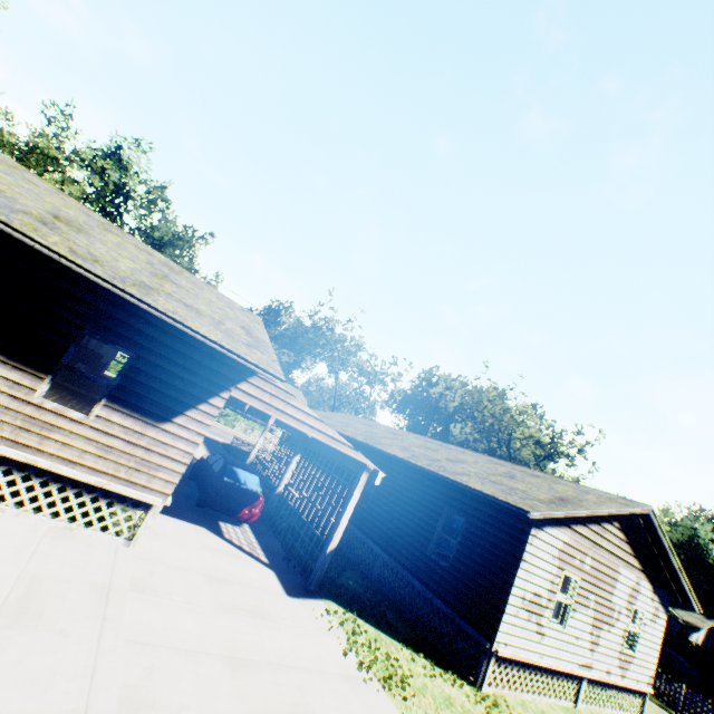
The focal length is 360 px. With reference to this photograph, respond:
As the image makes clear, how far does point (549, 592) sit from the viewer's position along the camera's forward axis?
408 inches

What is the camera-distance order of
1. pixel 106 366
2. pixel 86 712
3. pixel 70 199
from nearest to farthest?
pixel 86 712 → pixel 70 199 → pixel 106 366

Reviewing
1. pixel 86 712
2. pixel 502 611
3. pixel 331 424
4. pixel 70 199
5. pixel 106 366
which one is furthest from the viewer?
pixel 331 424

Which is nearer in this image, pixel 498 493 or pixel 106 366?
pixel 498 493

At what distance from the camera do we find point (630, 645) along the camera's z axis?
42.9 feet

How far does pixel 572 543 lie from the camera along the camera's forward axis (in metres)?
10.9

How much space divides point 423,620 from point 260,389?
8.89 metres

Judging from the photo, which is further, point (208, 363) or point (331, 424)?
point (331, 424)

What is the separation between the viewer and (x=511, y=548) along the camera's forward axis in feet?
33.1

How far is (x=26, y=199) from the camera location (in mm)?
7496

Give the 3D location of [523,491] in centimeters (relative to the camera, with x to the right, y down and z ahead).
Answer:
(519, 418, 1110)

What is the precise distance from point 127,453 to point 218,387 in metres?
2.20

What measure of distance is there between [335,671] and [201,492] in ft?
24.3

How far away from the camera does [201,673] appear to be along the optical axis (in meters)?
5.22

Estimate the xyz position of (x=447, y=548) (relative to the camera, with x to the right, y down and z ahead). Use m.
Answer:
(5.58, 11.73, 21.89)

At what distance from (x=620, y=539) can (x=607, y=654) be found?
3.75 meters

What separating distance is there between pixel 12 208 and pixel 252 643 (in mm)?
8907

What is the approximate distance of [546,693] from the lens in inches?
413

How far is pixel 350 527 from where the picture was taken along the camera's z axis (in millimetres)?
15555

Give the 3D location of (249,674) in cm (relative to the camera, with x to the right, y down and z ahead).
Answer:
(-171, 504, 567)

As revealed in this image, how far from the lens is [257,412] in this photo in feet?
203

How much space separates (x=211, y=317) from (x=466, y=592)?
10.5 metres

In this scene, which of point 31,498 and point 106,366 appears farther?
point 106,366
